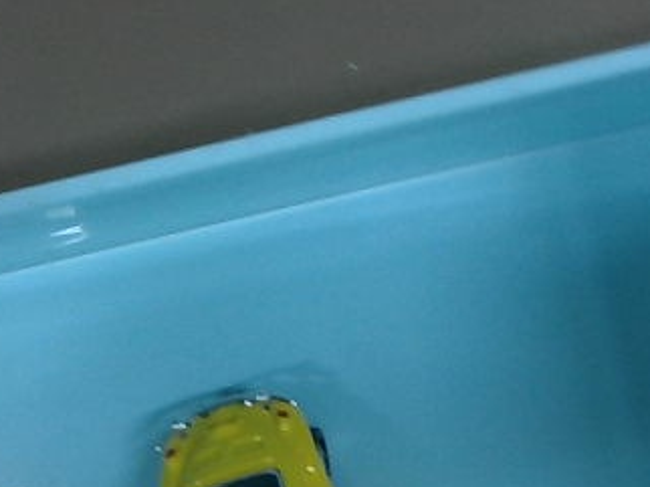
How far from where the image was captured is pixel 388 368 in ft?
0.92

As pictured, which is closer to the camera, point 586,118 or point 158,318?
point 586,118

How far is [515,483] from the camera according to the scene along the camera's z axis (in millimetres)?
276

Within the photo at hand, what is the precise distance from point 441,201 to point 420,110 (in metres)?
0.09

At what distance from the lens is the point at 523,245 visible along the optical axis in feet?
0.90

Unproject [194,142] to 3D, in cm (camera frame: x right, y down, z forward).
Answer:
(-4.0, -3.1, 28.8)

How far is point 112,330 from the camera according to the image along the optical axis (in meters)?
0.28

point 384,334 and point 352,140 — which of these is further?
point 384,334

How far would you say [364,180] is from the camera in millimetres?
270

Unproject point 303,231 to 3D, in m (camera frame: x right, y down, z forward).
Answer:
(-0.006, -0.004, 0.280)

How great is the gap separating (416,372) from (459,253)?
0.04m

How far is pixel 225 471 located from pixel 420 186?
9.8 centimetres

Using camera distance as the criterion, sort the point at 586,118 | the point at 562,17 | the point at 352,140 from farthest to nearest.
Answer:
the point at 562,17 → the point at 586,118 → the point at 352,140

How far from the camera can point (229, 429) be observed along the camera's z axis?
0.26 m

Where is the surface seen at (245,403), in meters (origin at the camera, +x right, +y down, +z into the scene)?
(-0.023, 0.046, 0.275)

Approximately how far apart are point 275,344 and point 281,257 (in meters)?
0.03

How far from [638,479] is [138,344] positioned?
0.15m

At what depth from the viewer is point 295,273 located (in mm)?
280

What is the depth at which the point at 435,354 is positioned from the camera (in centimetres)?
27.7

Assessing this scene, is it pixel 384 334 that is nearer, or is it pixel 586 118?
pixel 586 118

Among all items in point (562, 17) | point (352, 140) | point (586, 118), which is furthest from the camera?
point (562, 17)

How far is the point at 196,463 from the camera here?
254mm

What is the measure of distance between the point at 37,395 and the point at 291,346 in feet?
0.26
